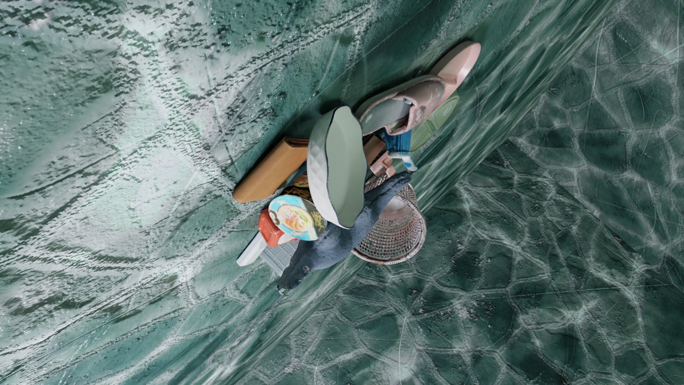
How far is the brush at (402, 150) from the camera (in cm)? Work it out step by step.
Opposite edges: (406, 131), (412, 171)
Actual size across the line of sight ≈ 9.9 cm
Apparent size = √((412 - 406)² + (171 - 131)²) = 40 px
Focal length ≈ 490 px
Depth = focal length × actual size / apparent size = 490 × 9.9 / 40 = 121.3 cm
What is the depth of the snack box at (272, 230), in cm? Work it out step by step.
Opposite edges: (263, 209), (292, 240)
Actual size across the line of sight ≈ 8.4 cm
Apparent size = √((292 - 263)² + (240 - 209)²) = 42 px
Depth = focal length × actual size / apparent size = 490 × 8.4 / 42 = 98.0 cm
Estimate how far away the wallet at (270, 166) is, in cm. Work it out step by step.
Opposite edges: (304, 139), (242, 203)
Actual size across the line of sight ≈ 14.5 cm
Apparent size = √((304 - 242)² + (203 - 139)²) = 89 px
Depth = focal length × actual size / apparent size = 490 × 14.5 / 89 = 79.8 cm
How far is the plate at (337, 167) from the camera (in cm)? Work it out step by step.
Opposite edges: (339, 106), (339, 227)
Actual size across the line of sight ≈ 20.5 cm
Apparent size = 227 - 106 = 121 px
Depth = focal length × actual size / apparent size = 490 × 20.5 / 121 = 83.0 cm
